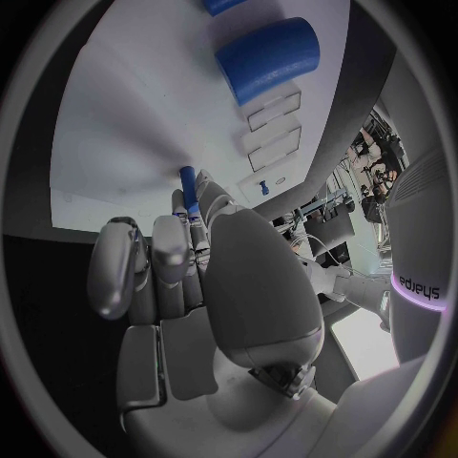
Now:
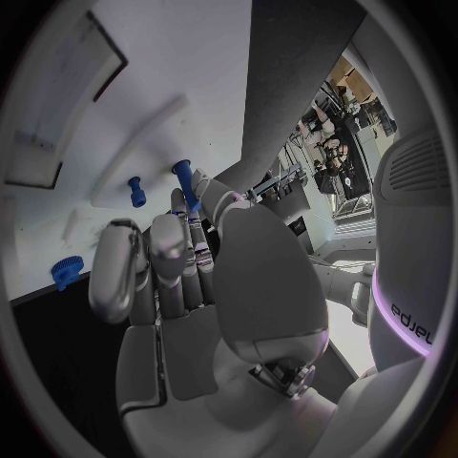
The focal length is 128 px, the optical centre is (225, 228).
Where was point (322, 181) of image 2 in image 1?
[368, 208]
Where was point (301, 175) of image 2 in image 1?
[347, 199]
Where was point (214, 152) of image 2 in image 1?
[293, 176]
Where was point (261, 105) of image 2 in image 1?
[320, 153]
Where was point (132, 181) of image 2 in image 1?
[260, 182]
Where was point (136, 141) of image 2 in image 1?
[273, 166]
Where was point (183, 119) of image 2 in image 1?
[291, 161]
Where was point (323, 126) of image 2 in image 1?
[370, 150]
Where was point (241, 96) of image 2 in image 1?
[312, 152]
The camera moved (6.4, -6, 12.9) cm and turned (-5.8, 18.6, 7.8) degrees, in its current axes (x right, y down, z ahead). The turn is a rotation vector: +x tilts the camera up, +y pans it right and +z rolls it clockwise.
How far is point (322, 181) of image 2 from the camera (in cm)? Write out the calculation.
Same point in image 1: (368, 208)
Lens distortion: too large to triangulate
Depth ≈ 224.1 cm
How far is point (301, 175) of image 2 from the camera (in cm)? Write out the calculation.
Same point in image 1: (347, 199)
Lens distortion: too large to triangulate
Depth ≈ 135.9 cm
